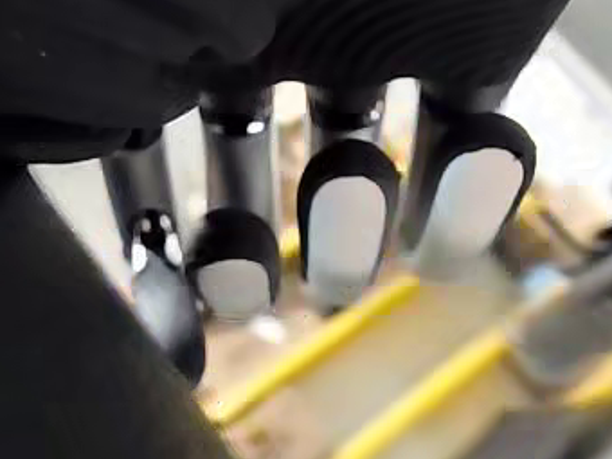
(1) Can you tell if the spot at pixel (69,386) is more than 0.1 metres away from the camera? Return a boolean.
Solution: false
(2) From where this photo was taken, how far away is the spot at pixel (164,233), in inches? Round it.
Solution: roughly 4 inches
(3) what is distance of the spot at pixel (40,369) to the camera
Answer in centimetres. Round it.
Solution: roughly 6 centimetres
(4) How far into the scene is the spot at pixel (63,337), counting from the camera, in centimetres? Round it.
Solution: roughly 6 centimetres
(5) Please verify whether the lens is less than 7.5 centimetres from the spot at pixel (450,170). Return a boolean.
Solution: false
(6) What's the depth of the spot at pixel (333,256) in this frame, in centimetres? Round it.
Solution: roughly 12 centimetres
